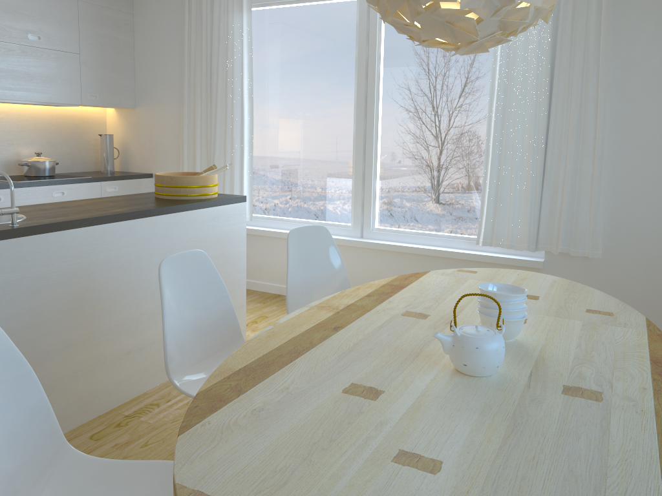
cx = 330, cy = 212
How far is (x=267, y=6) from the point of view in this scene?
4672 mm

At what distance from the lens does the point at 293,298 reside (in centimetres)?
266

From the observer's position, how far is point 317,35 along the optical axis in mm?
4515

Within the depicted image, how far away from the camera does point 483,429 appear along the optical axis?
1.22 metres

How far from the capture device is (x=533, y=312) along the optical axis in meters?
2.06

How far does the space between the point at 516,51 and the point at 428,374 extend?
2.80m

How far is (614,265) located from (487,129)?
1.19 m

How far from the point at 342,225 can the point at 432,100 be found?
1.20 metres

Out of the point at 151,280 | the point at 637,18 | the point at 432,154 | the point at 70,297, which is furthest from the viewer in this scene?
the point at 432,154

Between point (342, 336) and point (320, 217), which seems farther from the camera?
point (320, 217)

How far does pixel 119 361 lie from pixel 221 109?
2.56 metres

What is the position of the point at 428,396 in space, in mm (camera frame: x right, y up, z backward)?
(233, -442, -1370)

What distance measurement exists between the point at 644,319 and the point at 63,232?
2309mm

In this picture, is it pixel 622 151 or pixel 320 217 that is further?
pixel 320 217

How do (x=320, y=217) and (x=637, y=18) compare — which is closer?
(x=637, y=18)

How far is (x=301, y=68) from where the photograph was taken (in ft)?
15.1

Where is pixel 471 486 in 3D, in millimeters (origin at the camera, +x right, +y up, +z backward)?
(250, -489, -1018)

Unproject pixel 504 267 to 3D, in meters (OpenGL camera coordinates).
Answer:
(1.20, -0.39, -3.95)

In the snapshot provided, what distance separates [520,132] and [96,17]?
11.9 feet

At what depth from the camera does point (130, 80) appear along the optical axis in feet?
17.3

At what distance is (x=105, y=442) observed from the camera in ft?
8.12

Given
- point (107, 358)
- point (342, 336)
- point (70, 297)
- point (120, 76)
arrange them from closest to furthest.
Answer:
point (342, 336) < point (70, 297) < point (107, 358) < point (120, 76)

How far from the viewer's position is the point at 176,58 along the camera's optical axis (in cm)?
507
